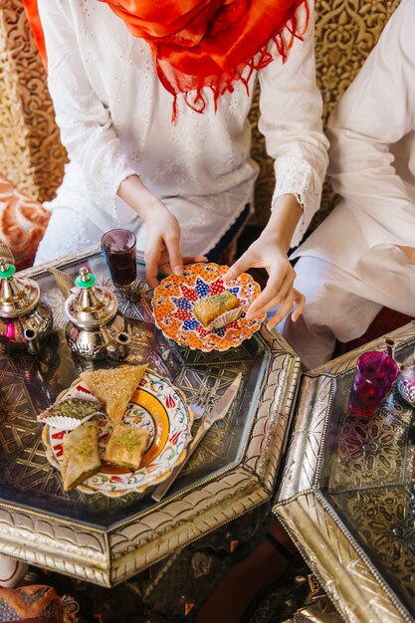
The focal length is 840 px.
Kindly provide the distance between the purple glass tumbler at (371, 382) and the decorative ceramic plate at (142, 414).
0.304 meters.
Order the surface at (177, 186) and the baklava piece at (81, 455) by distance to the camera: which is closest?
The baklava piece at (81, 455).
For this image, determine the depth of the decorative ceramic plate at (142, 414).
1.093 meters.
